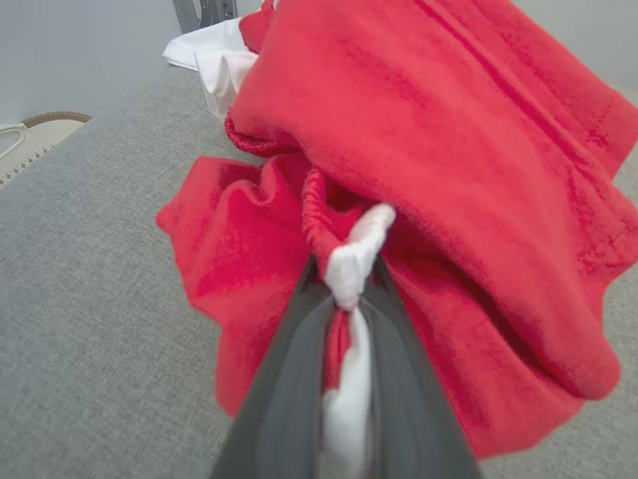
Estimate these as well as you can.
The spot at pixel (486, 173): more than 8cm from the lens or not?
yes

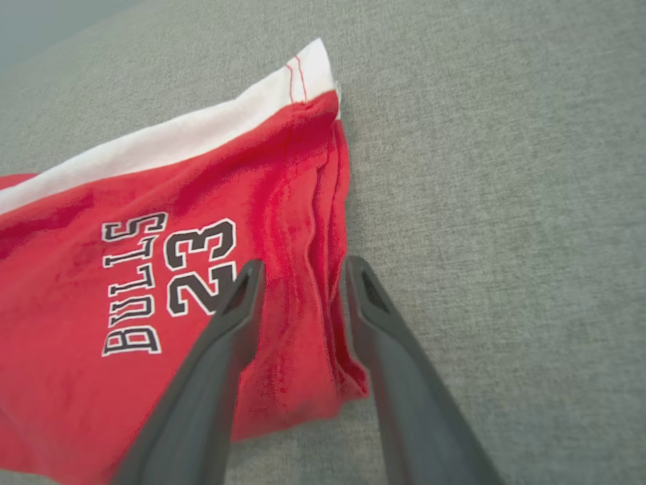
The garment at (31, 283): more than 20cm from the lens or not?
no

